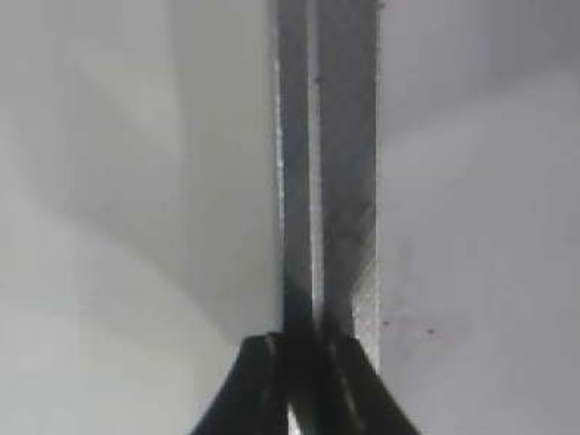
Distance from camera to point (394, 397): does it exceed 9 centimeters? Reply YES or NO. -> YES.
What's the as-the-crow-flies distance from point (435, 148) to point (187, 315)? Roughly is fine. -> Measured point to point, point (435, 148) and point (187, 315) are 5 centimeters apart.
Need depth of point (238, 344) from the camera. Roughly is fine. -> The distance between the lens and point (238, 344) is 13 centimeters.
